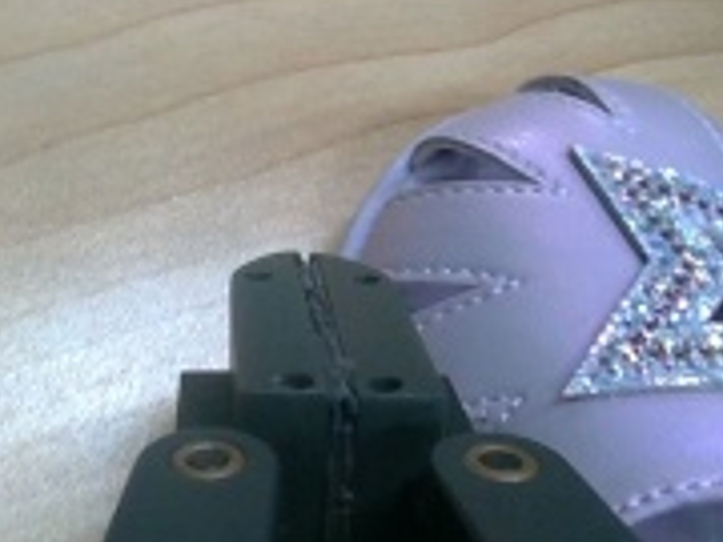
Operator: Which one is more in the foreground, the spot at pixel (x=299, y=194) or the spot at pixel (x=383, y=463)?
Robot: the spot at pixel (x=383, y=463)
Operator: Which one is more in the foreground, the spot at pixel (x=319, y=527) or the spot at pixel (x=295, y=242)?
Robot: the spot at pixel (x=319, y=527)
Operator: Which one is more in the foreground, the spot at pixel (x=311, y=86) or the spot at pixel (x=22, y=315)?
Robot: the spot at pixel (x=22, y=315)
Operator: How far away does the spot at pixel (x=323, y=150) sit from the point where this was shot?
Robot: about 5.8 in
Operator: Find the distance between the spot at pixel (x=383, y=463) and the spot at pixel (x=323, y=150).
Robot: about 3.0 in
